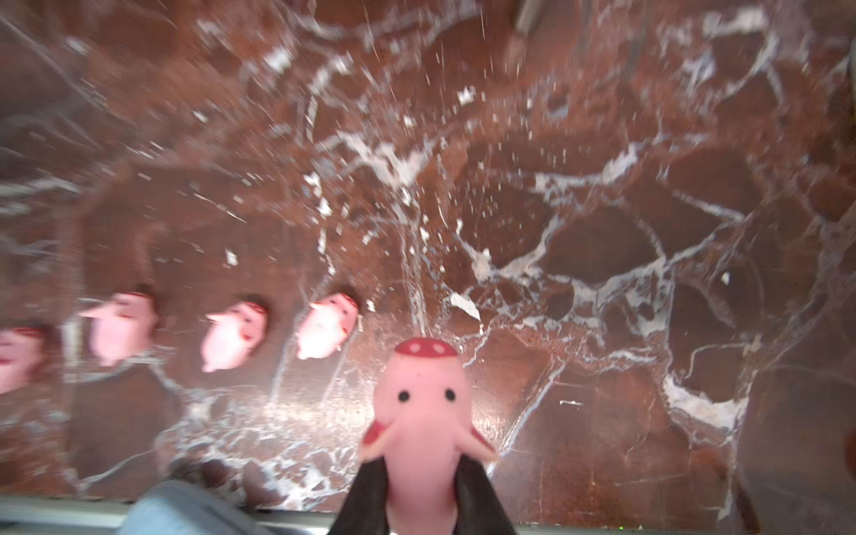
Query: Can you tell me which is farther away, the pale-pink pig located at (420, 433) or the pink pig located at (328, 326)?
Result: The pink pig
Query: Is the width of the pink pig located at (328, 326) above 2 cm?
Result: Yes
